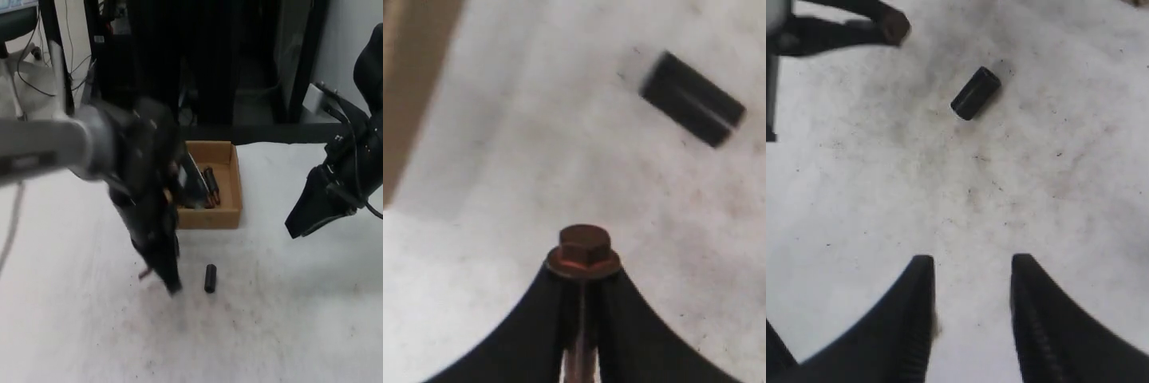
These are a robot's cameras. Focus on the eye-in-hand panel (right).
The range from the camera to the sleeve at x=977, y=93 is twenty-five centimetres.
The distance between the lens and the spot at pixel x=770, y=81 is twenty-one centimetres.
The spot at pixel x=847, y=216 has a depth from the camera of thirty-five centimetres.
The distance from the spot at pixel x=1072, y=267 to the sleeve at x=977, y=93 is thirteen centimetres.
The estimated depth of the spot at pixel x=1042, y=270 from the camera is ten centimetres.
